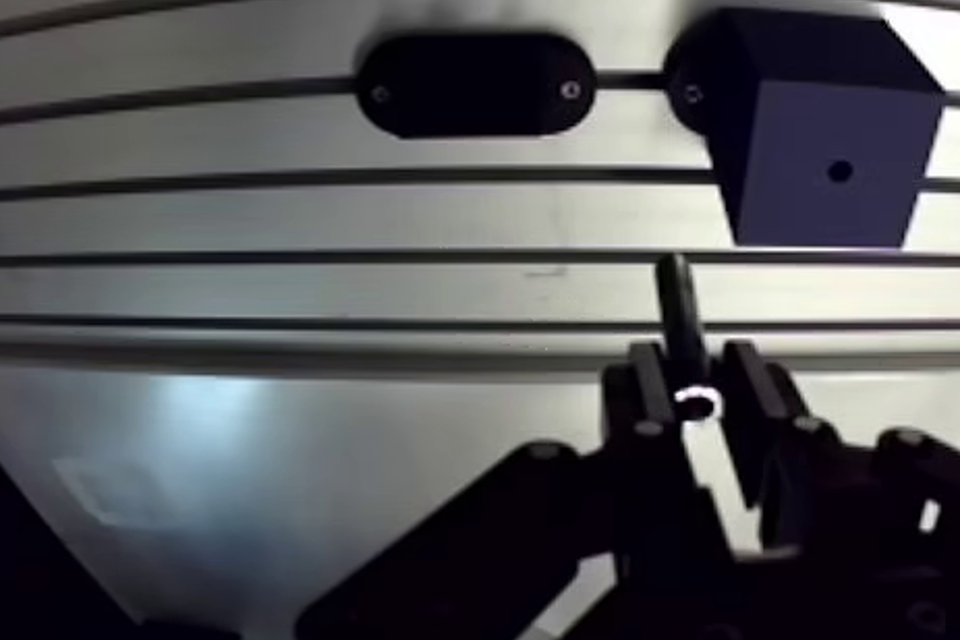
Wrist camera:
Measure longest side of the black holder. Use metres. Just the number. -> 0.107
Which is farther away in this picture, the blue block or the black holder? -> black holder
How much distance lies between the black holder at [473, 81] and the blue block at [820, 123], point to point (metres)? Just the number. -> 0.142
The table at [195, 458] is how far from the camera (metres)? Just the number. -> 0.516
